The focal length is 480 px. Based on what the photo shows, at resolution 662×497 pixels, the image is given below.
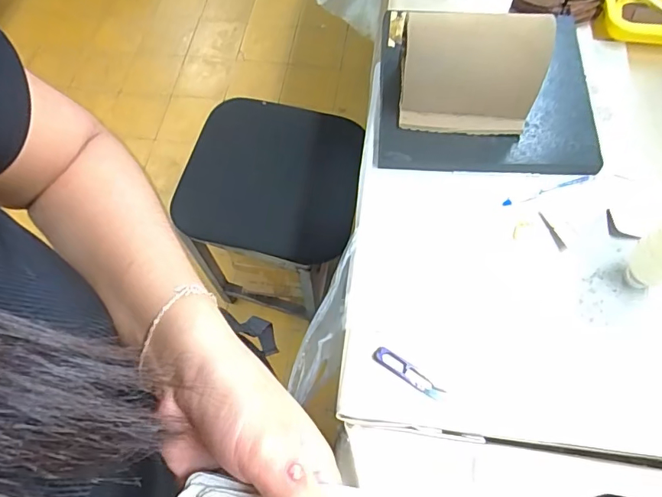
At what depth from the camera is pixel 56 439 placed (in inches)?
6.87

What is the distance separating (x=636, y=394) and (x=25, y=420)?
60.6cm

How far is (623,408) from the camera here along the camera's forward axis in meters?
0.545

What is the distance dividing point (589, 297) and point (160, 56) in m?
1.804

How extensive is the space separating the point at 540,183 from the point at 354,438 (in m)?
0.420

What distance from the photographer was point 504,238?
62.9cm

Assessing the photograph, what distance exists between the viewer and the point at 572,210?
0.641 metres

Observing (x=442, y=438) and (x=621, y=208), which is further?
(x=621, y=208)

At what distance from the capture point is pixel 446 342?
0.577 metres

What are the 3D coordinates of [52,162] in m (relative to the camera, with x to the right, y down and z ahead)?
(-0.167, -0.052, 0.285)

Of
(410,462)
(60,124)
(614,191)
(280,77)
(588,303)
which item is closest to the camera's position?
(60,124)

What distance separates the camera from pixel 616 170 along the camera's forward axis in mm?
669

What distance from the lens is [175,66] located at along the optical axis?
182.5cm

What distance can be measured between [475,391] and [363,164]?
0.340 metres

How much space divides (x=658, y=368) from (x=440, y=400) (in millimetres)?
259

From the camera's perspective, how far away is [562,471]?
52.5 centimetres

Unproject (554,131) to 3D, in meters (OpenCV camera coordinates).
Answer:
(0.318, -0.166, 0.680)

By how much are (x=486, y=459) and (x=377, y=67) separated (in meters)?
0.588

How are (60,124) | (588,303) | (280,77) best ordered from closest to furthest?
(60,124) < (588,303) < (280,77)

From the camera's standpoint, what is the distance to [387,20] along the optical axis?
79.5cm

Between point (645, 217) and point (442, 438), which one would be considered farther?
point (645, 217)

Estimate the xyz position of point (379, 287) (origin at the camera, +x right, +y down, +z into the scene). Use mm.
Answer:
(63, 50, 621)

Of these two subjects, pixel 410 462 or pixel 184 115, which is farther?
pixel 184 115
